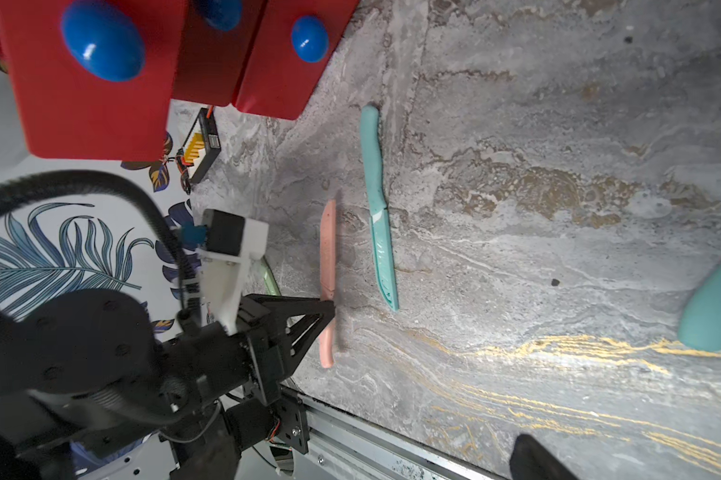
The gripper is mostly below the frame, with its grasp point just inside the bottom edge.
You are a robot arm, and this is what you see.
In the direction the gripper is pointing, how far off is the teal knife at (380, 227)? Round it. About 0.21 m along the axis.
